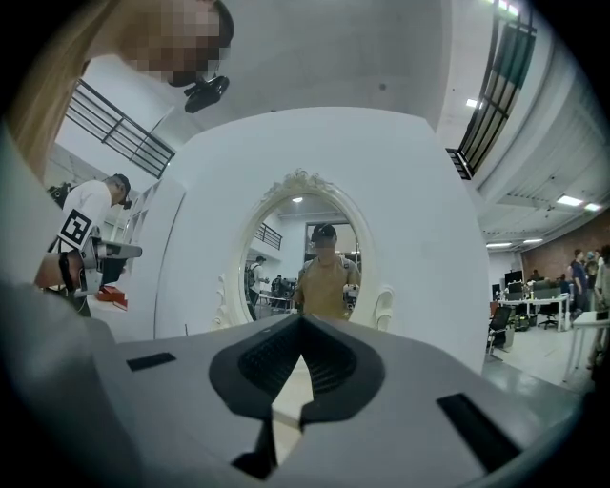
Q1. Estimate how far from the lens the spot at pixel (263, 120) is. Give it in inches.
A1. About 39.4 in

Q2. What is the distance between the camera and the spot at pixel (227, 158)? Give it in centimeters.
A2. About 95.3 cm

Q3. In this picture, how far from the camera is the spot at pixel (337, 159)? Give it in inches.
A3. About 21.5 in

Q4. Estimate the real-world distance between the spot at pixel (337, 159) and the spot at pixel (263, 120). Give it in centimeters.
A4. About 97.4 cm

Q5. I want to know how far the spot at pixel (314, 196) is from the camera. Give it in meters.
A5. About 0.531 m

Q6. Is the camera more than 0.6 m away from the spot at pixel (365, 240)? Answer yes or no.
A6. No

